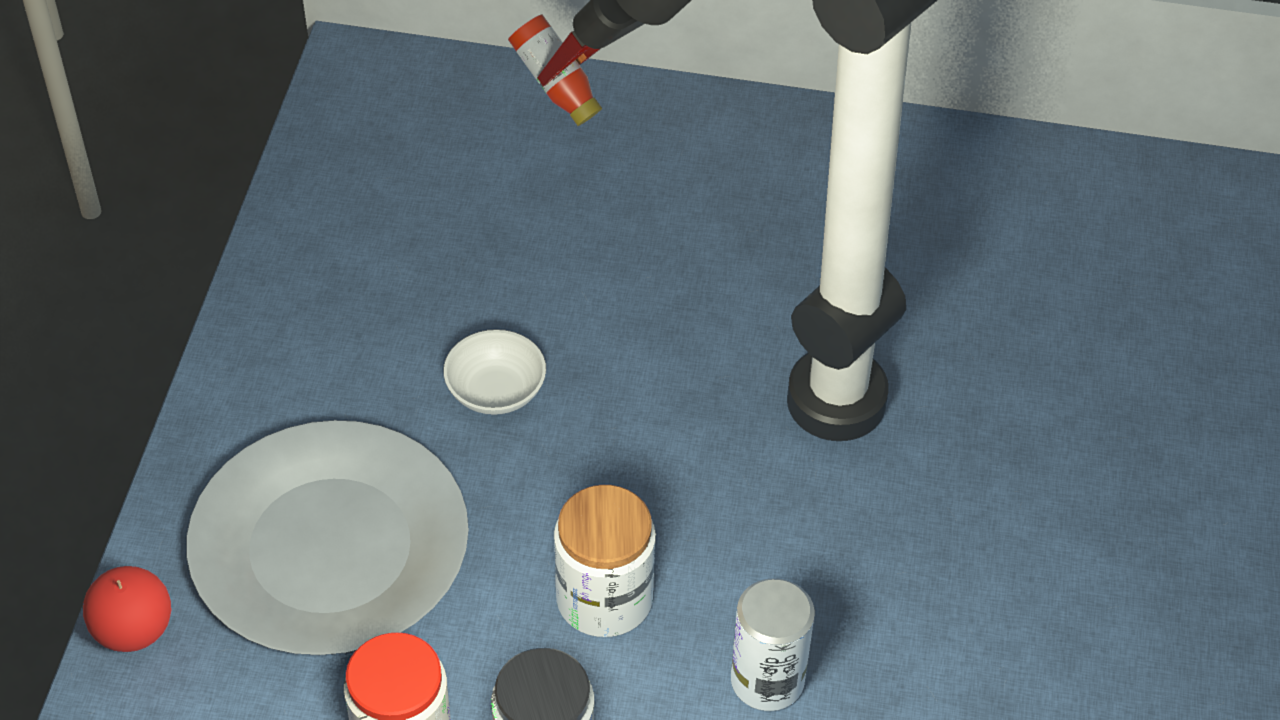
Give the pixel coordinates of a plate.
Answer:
(327,537)

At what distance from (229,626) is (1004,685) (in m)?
0.70

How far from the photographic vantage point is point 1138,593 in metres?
2.03

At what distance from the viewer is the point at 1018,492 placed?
6.899 feet

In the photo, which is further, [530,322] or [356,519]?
[530,322]

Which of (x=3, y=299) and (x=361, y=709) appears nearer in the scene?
(x=361, y=709)

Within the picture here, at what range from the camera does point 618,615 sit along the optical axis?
1965mm

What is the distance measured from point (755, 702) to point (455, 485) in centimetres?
35.5

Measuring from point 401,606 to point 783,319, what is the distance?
1.656 feet

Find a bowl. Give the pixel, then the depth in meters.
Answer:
(494, 371), 2.179 meters

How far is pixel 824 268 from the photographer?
2.00 metres

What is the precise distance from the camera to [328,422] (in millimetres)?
2114

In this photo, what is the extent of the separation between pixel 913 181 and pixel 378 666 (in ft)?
2.75

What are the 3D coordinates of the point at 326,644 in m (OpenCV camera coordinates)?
(-0.280, 0.254, 1.966)

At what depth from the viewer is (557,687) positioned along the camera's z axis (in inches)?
72.00

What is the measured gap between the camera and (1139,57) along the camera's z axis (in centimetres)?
231.4

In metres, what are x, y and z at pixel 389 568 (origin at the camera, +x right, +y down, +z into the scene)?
(-0.231, 0.193, 2.034)

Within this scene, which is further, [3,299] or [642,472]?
[3,299]

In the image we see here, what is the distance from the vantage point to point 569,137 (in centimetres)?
238.4
